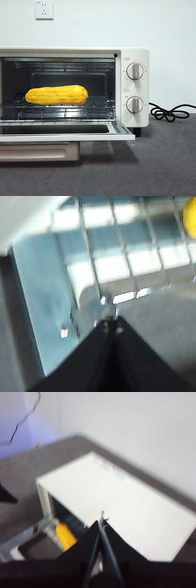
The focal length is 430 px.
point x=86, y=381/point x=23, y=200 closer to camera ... point x=86, y=381
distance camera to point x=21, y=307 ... 281 mm
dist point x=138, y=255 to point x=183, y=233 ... 47 mm
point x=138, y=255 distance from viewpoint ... 303 mm
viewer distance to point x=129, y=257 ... 298 mm
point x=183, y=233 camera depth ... 324 mm
